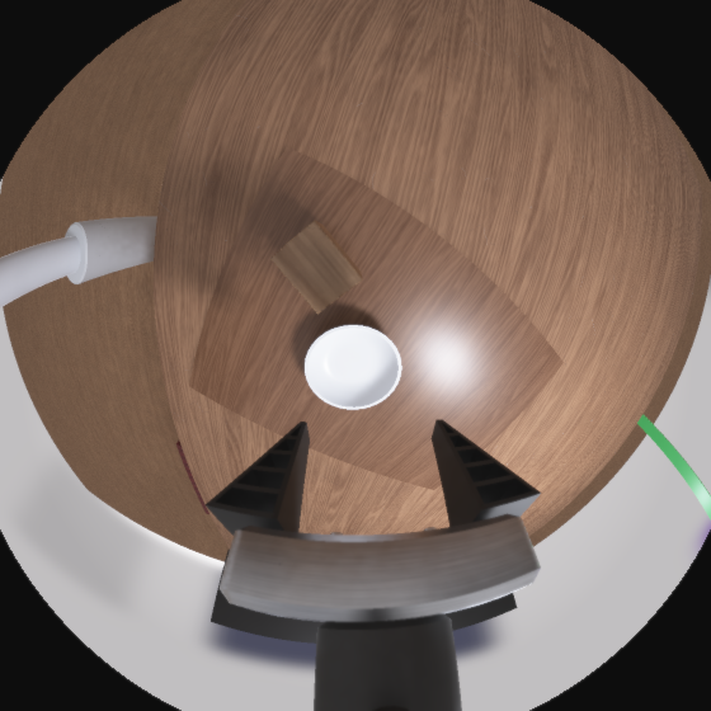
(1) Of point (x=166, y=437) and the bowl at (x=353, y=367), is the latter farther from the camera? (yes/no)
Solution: No
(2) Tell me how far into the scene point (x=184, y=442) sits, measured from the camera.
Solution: About 31.9 centimeters
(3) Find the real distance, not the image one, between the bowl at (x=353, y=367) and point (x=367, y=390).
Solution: About 2.9 centimeters
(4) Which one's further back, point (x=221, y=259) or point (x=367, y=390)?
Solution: Point (x=367, y=390)
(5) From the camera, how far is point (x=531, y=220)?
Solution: About 18.3 centimeters
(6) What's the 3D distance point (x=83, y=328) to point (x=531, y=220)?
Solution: About 198.2 centimeters
